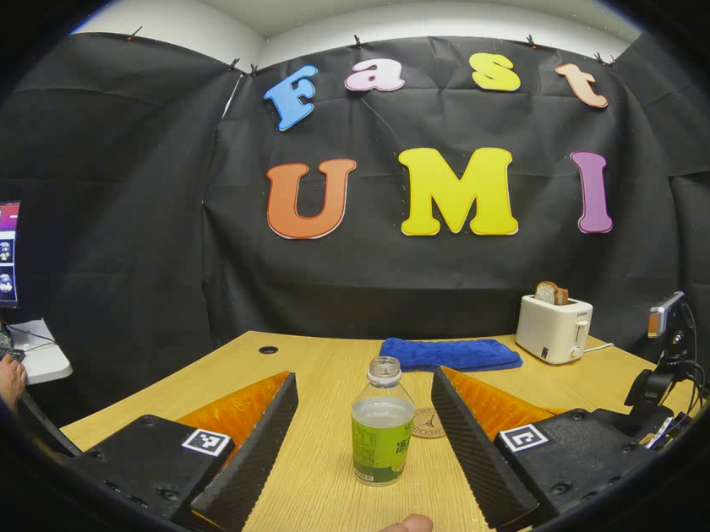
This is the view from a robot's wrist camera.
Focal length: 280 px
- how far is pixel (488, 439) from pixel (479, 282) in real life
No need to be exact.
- 67 cm
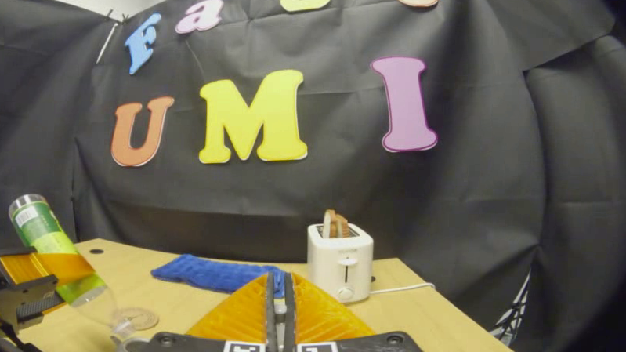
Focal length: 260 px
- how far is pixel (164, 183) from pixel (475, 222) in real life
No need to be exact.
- 94 cm
